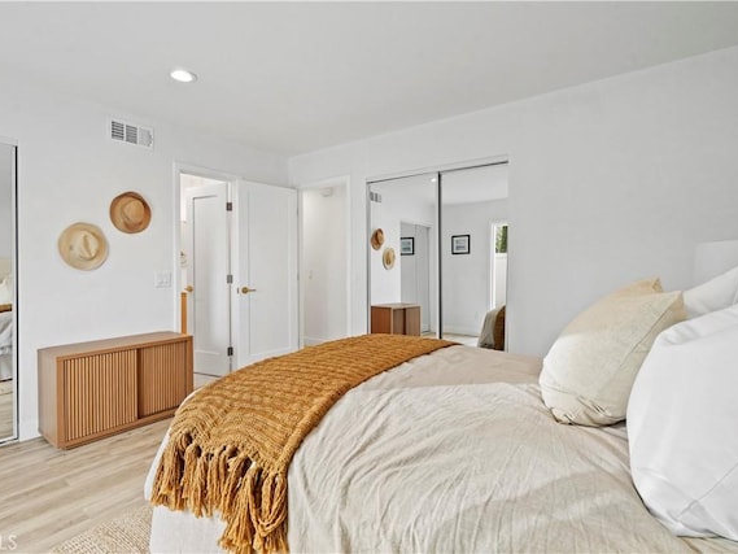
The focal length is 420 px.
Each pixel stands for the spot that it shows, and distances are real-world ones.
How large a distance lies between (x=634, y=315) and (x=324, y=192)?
5.20 meters

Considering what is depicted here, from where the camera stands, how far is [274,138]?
4165 millimetres

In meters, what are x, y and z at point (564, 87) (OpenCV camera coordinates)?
(1.41, -1.37, 3.09)

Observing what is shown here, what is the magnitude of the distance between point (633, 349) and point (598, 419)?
207 millimetres

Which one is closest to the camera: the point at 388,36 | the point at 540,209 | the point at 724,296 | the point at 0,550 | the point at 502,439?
the point at 502,439

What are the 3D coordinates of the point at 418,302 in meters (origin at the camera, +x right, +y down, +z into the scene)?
(0.47, 0.25, 4.06)

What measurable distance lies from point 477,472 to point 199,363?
4326 mm

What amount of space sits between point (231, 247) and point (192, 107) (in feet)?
4.83

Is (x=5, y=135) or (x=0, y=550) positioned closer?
(x=0, y=550)

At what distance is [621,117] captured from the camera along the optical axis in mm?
2919

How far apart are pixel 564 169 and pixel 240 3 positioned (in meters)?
2.40

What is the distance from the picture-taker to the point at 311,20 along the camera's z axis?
2.20 meters

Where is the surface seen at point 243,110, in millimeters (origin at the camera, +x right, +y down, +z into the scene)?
(-1028, -1354, 3437)

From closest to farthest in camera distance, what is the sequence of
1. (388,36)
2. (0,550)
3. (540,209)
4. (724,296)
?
(724,296) < (0,550) < (388,36) < (540,209)

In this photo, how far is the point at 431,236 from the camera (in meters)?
3.94

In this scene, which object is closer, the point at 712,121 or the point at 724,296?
the point at 724,296

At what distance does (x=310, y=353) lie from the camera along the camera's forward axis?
1958mm

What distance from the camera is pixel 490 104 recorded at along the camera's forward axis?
3.38m

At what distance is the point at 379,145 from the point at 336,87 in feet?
3.86

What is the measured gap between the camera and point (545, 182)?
3235 mm

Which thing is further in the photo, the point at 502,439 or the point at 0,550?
the point at 0,550

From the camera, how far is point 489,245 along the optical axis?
361cm

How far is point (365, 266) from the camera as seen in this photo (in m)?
4.29
